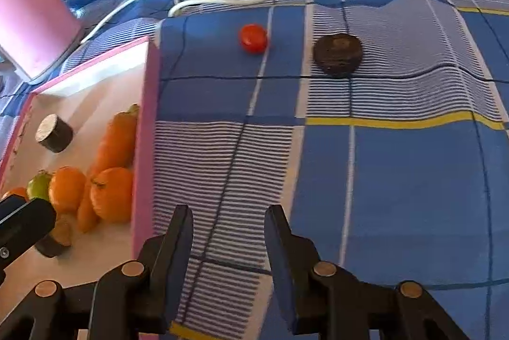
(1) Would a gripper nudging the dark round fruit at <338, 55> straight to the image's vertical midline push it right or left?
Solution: Left.
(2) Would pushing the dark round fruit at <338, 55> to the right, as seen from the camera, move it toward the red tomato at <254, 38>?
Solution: No.
